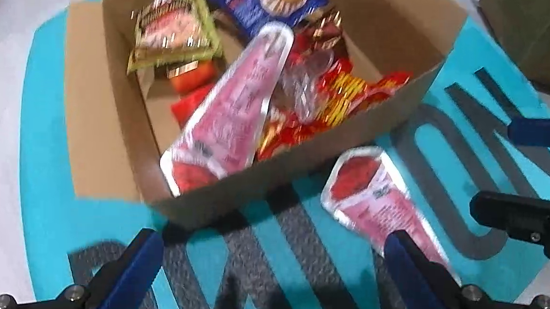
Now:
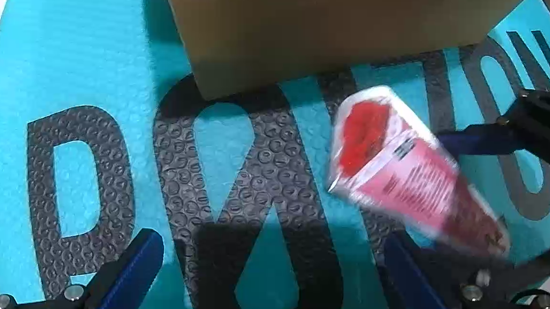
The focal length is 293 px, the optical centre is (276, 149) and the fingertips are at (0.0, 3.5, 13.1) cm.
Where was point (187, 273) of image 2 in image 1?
out of view
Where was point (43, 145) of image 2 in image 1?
[83, 270]
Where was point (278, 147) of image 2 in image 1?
[246, 255]
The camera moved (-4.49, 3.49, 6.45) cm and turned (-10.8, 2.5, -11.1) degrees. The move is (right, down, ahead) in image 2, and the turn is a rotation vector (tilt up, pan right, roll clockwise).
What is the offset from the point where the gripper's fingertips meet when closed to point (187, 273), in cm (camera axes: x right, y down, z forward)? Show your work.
Match in image 1: out of view, so can't triangulate
Depth ≈ 13.8 cm
Right of the camera ≈ -4.6 cm
Down from the camera ≈ 6.4 cm
From the fingertips = (right, down, depth) − fingertips = (-4.6, 6.4, 13.8) − (0.0, 3.5, 13.1) = (-4.6, 2.9, 0.7) cm
Would the fingertips close on that exact spot? no
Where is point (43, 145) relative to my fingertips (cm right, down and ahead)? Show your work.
Match in image 1: (83, 270)
Lens distortion: too large to triangulate
Depth ≈ 14.4 cm
Right of the camera ≈ -14.9 cm
Down from the camera ≈ -0.2 cm
From the fingertips = (right, down, depth) − fingertips = (-14.9, -0.2, 14.4) − (0.0, 3.5, 13.1) = (-14.9, -3.7, 1.3) cm
Would the fingertips close on that exact spot? no
